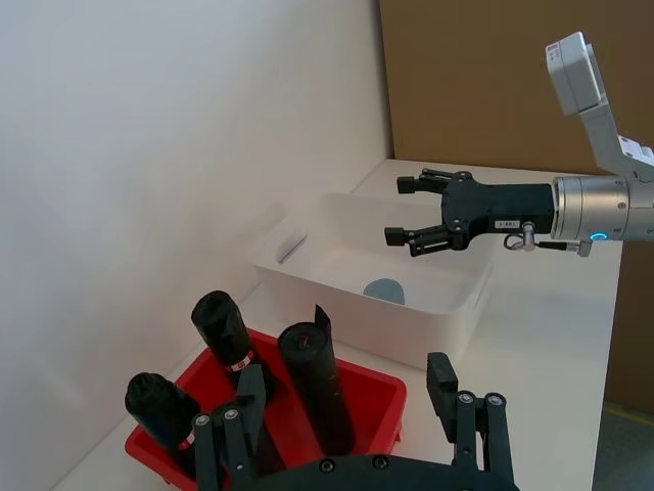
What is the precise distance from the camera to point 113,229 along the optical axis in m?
0.449

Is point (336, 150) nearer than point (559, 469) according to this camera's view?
No

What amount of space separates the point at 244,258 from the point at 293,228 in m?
0.092

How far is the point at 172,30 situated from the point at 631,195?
1.634 ft

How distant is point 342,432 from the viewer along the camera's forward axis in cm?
39.2

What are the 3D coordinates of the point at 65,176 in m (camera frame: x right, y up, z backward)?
(-0.263, 0.063, -0.399)

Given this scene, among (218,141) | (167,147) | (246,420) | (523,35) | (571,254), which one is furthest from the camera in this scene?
(523,35)

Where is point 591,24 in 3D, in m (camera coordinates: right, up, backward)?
(0.426, 0.351, -0.649)

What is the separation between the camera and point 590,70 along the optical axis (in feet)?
0.879

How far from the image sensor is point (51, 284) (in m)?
0.404

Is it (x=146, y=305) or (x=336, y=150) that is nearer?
(x=146, y=305)

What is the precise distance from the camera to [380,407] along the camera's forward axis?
1.378ft

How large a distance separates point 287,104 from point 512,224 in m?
0.426

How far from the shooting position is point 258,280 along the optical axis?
671mm

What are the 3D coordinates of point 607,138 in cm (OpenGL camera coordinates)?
(21.0, 7.6, -30.1)

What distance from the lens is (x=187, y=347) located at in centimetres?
56.4

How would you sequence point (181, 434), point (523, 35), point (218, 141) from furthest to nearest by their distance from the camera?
point (523, 35), point (218, 141), point (181, 434)

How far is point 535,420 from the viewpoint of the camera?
41.8 cm

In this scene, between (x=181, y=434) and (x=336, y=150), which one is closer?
(x=181, y=434)

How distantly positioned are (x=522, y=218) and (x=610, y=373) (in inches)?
36.19

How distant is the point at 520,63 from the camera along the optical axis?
0.729 meters

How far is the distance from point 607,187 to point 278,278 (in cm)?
36.5
